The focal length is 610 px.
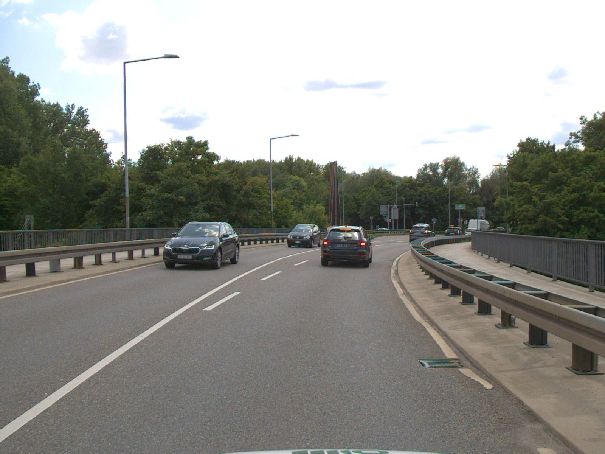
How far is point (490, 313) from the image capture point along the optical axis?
385 inches

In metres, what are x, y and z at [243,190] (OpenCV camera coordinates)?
(-5.14, -3.08, 53.35)

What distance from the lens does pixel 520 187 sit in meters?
65.1

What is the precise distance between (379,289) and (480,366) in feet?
26.6

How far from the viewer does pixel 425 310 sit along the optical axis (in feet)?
36.4

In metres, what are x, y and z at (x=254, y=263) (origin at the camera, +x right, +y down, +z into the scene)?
(-1.82, 1.31, 22.97)

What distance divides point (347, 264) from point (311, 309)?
10.3 metres

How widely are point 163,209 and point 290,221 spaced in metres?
18.2

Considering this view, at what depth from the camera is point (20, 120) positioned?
7677 centimetres

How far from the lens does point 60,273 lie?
16.3m

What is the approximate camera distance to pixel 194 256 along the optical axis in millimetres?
19975

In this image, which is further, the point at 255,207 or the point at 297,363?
the point at 255,207

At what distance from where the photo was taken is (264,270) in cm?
1964

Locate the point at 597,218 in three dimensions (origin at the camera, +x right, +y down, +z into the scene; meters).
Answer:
(27.99, -0.74, 57.77)

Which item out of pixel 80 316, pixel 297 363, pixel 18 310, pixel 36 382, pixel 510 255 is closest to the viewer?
pixel 36 382

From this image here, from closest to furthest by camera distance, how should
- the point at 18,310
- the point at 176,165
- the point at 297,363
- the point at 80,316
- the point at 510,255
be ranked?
the point at 297,363
the point at 80,316
the point at 18,310
the point at 510,255
the point at 176,165

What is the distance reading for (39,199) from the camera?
57.4 metres

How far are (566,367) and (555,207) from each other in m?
57.4

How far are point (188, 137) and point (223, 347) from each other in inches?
1956

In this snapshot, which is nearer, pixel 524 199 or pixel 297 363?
pixel 297 363

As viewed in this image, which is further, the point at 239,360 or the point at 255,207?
the point at 255,207

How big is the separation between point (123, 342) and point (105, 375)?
177 centimetres

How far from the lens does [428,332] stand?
8.84 metres
